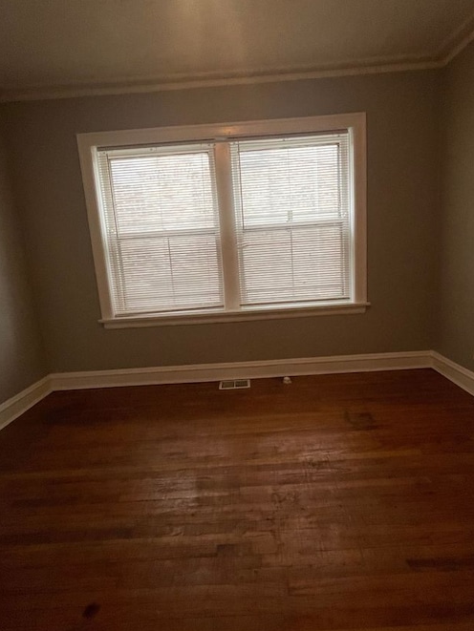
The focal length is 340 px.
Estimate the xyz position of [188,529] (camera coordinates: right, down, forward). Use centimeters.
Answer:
(-22, 99, 159)

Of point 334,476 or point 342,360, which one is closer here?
point 334,476

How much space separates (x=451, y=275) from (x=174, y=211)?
2.48 metres

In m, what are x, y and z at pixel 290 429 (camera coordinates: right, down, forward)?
(0.37, 0.78, 2.35)

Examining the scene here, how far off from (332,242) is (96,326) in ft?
7.70

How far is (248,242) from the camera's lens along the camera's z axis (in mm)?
3072

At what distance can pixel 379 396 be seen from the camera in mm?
2738

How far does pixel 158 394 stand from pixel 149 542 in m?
1.60

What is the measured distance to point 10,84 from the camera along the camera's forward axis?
8.99 feet

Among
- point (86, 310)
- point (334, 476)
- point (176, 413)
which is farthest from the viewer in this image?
point (86, 310)

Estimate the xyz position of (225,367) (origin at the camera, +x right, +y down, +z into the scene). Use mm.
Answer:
(-114, 493, 3262)

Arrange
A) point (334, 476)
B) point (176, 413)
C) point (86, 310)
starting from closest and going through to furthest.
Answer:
point (334, 476) → point (176, 413) → point (86, 310)

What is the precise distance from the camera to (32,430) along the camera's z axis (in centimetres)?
263

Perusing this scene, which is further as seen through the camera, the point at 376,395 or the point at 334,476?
the point at 376,395

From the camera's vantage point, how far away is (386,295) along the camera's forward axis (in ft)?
10.2

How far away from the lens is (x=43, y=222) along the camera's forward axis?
3.06 meters

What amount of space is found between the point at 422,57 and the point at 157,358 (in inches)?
135

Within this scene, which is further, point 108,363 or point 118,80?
point 108,363

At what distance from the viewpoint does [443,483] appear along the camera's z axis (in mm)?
1770

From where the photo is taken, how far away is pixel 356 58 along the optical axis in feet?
8.68

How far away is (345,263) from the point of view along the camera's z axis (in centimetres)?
312

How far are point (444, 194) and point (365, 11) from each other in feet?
4.99

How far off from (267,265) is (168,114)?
5.11 feet
